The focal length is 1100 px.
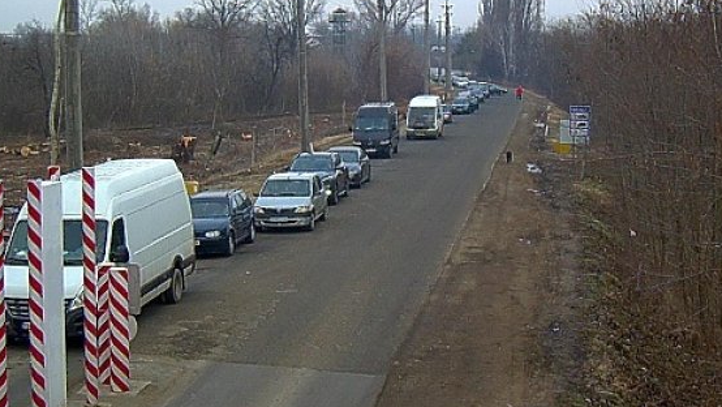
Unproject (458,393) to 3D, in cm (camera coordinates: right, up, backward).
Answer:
(120, -235, -1366)

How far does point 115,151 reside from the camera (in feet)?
178

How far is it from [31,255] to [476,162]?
38.1 m

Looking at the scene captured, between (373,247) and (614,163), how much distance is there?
6.39m

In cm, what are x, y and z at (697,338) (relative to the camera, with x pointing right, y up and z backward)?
(548, -219, -1782)

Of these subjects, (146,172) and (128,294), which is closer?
(128,294)

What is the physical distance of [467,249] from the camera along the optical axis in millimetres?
25329

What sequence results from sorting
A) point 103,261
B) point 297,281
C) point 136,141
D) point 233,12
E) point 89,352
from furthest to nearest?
1. point 233,12
2. point 136,141
3. point 297,281
4. point 103,261
5. point 89,352

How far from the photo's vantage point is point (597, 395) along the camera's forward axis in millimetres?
13882

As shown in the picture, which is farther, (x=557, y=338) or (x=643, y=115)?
(x=643, y=115)

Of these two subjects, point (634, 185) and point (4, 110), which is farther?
point (4, 110)

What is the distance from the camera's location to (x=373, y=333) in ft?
55.4

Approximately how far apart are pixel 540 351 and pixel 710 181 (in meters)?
4.06

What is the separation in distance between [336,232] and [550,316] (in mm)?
11285

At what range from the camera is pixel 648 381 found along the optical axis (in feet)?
52.6

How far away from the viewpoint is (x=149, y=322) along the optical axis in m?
17.7

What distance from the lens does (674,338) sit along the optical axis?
1884 centimetres

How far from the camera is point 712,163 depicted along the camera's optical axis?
17.4 metres

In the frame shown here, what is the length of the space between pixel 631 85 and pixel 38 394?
53.9 feet

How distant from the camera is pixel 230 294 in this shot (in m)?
20.3

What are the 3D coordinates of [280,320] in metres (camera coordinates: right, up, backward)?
(-1.30, -1.89, -17.87)

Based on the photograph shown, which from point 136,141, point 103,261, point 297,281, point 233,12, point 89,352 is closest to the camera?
point 89,352

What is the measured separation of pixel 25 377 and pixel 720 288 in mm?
10380
